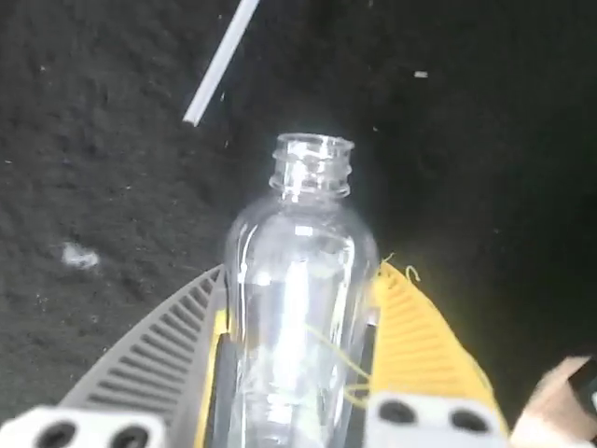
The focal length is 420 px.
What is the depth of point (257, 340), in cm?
11.4
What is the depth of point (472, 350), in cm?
14.4
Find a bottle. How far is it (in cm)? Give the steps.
Location: (301, 252)
Endpoints: (229, 290), (368, 290)
Size in pixels = 368 - 229 = 139 px
Real size ≈ 3.8 cm
Distance from the camera = focal length · real size / size in pixels = 420 · 3.8 / 139 = 11.5 cm
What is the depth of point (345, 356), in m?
0.115
